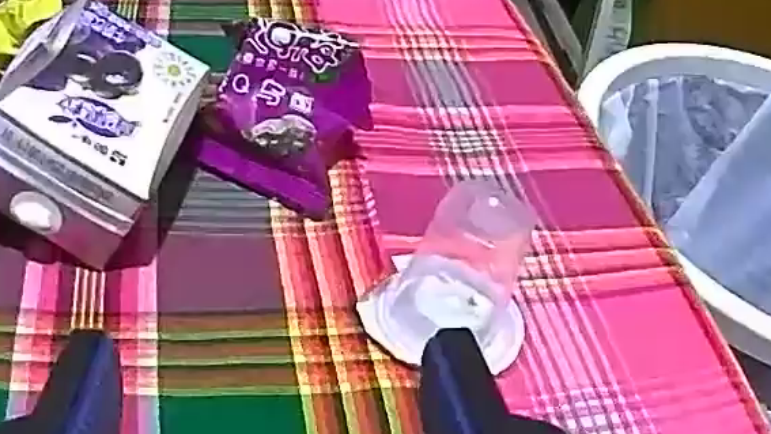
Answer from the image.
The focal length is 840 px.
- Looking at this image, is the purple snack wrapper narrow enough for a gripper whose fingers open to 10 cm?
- yes
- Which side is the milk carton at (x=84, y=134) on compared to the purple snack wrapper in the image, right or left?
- left
